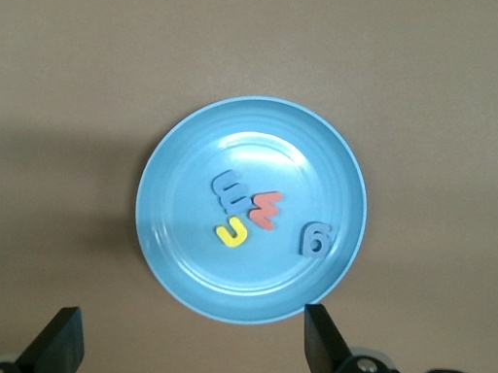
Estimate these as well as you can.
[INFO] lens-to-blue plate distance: 33.4 cm
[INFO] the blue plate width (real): 19.5 cm
